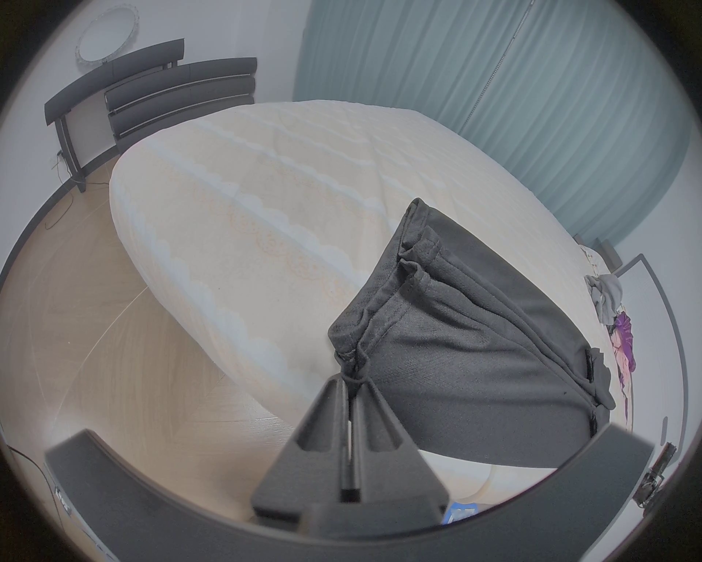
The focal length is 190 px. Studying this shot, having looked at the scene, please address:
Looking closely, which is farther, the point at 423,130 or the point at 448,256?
the point at 423,130

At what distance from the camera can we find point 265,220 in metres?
0.13

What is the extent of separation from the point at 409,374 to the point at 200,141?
1.093 feet

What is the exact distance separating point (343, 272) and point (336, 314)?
0.03 meters

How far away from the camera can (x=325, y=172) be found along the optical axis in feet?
0.62

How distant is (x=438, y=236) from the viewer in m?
0.17

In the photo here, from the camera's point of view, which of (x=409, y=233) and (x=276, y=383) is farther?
(x=409, y=233)

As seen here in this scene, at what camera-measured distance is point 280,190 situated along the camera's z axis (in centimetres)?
15.4

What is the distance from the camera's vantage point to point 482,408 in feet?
0.35

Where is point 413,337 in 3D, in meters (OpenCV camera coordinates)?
(0.042, 0.037, 0.118)

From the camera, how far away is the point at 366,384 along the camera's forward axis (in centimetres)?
7.8

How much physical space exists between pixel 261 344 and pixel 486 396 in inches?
6.39

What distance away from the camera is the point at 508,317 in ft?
0.47

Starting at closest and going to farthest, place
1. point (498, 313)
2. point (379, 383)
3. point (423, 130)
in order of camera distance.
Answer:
point (379, 383), point (498, 313), point (423, 130)

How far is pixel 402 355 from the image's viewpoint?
112mm

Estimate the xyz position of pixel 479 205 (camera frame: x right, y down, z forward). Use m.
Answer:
(0.229, -0.134, 0.282)

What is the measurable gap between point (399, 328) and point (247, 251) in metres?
0.11

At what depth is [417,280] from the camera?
0.434ft

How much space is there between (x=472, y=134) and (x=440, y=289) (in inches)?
64.52

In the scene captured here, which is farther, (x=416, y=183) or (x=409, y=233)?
(x=416, y=183)

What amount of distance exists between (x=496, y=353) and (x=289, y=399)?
16.1 centimetres

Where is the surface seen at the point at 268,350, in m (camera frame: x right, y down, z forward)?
(-0.045, 0.038, 0.096)

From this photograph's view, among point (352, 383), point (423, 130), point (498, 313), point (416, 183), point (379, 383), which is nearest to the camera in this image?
point (352, 383)
